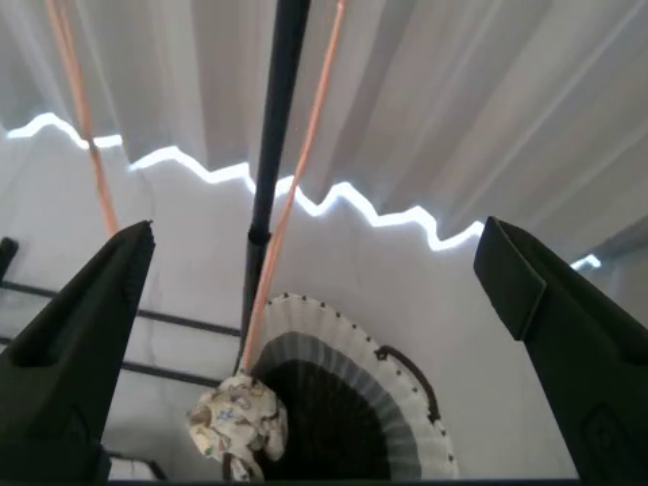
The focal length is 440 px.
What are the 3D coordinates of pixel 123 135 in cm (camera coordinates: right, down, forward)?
(-58.7, -31.5, 122.7)

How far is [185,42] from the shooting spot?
0.939 m

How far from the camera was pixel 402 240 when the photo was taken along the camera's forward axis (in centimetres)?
143.2

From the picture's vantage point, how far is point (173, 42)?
3.123 ft

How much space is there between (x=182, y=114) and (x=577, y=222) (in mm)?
1164

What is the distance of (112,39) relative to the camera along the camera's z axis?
38.45 inches

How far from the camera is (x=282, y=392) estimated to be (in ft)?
3.493

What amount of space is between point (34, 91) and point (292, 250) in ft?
2.990

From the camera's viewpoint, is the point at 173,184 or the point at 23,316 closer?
the point at 23,316

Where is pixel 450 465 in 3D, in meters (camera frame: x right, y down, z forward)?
(0.199, 0.353, 0.712)

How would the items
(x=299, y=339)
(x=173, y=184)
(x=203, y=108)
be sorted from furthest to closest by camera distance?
(x=173, y=184), (x=203, y=108), (x=299, y=339)

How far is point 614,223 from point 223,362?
1133mm

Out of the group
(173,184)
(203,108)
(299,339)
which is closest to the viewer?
(299,339)

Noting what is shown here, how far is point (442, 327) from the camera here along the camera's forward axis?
4.365 ft

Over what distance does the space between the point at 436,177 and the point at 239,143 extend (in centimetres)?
57.9

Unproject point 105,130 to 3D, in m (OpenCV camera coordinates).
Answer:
(-0.678, -0.352, 1.296)

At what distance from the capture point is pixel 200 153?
4.260 feet

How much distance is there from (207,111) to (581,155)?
93.2 cm

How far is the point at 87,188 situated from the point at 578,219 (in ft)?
4.746

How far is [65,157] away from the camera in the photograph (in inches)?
50.74

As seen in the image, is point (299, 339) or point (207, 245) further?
point (207, 245)

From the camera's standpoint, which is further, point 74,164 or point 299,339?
point 74,164

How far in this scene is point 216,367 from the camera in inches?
44.60
